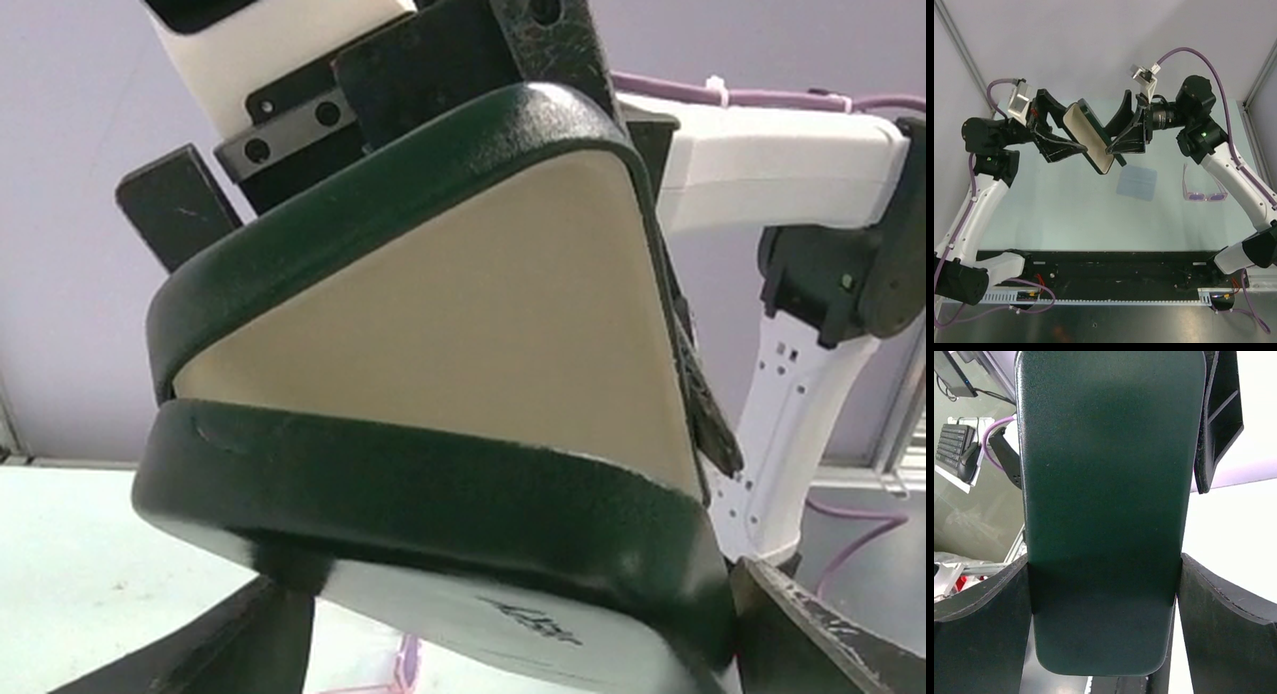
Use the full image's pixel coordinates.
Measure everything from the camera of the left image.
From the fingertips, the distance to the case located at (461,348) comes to 55 mm.
